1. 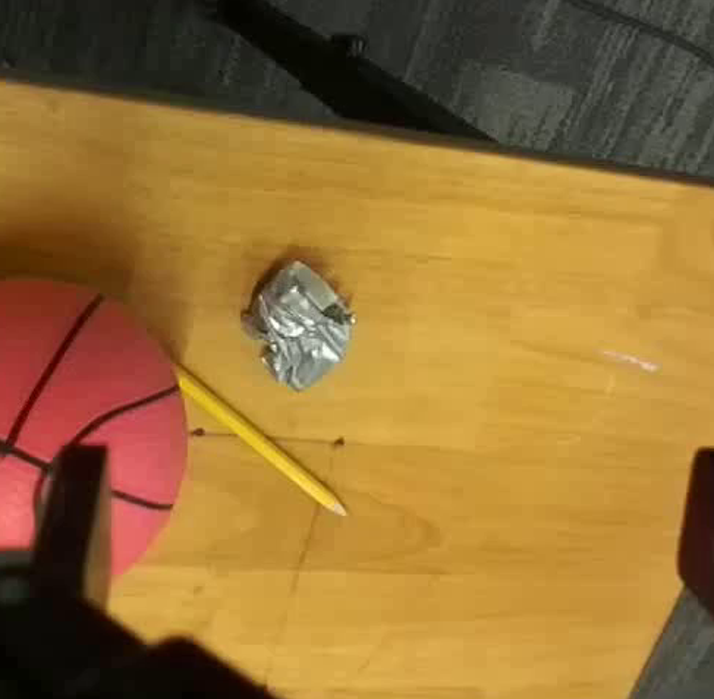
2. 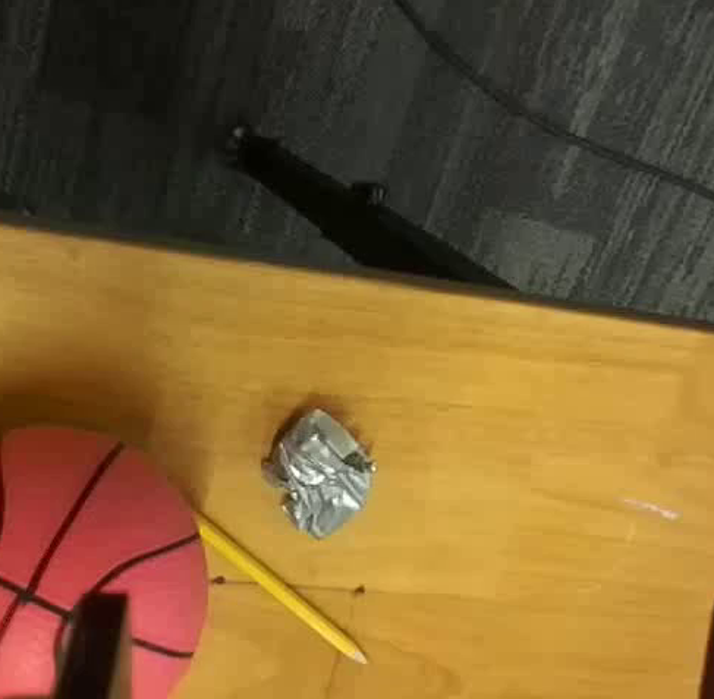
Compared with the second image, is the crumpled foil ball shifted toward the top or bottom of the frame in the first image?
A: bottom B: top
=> B
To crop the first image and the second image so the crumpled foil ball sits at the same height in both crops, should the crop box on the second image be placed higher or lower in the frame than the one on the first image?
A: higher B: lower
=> B
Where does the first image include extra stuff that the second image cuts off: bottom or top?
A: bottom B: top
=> A
